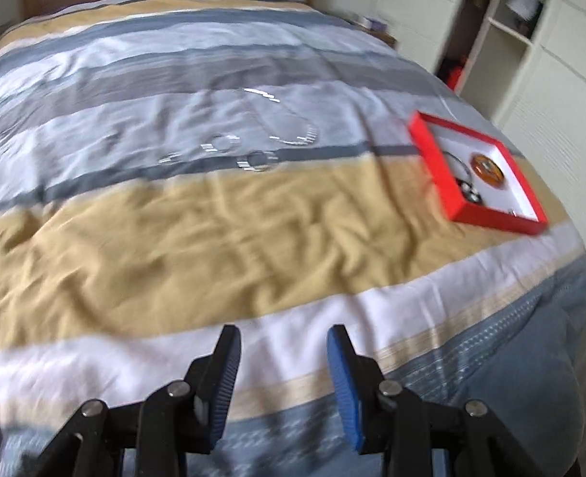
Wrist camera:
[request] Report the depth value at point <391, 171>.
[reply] 37.0 centimetres
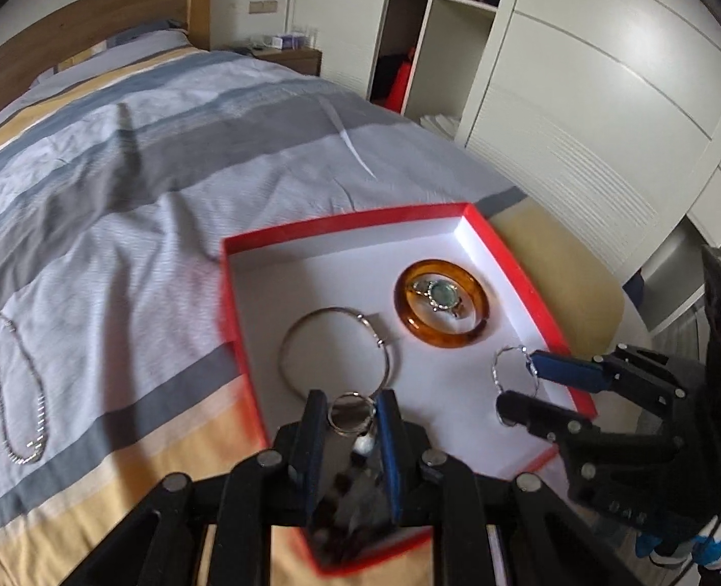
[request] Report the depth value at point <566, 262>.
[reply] 28.6 centimetres
